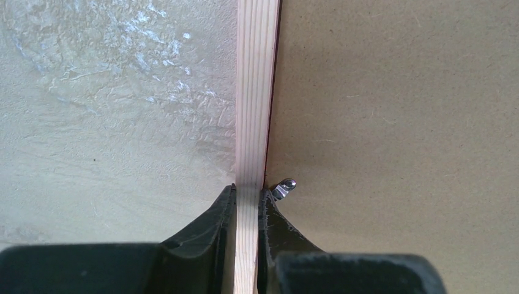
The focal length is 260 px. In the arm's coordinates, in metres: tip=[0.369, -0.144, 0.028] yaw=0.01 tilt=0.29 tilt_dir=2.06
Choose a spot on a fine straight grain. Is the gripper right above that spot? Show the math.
Fine straight grain: pixel (251, 155)
Where the gripper would land: (252, 180)
Offset right in the image ~ 0.001 m
Offset up in the image ~ 0.025 m
Image right, in the arm's axes = (cos(yaw), sin(yaw)) = (cos(0.01), sin(0.01)) = (1.000, 0.010)
Image up, in the arm's axes = (-sin(yaw), cos(yaw)) = (-0.010, 1.000)
Move = offset right * image right + offset up * image up = 0.001 * (1.000, 0.010) + 0.025 * (-0.010, 1.000) = (0.001, 0.025) m
Goal = tip + move = (0.369, -0.144) + (0.001, 0.025) = (0.370, -0.119) m
Length of the move = sqrt(0.001**2 + 0.025**2) = 0.025 m
Lined up (within 0.02 m)? 0.025 >= 0.02, so no
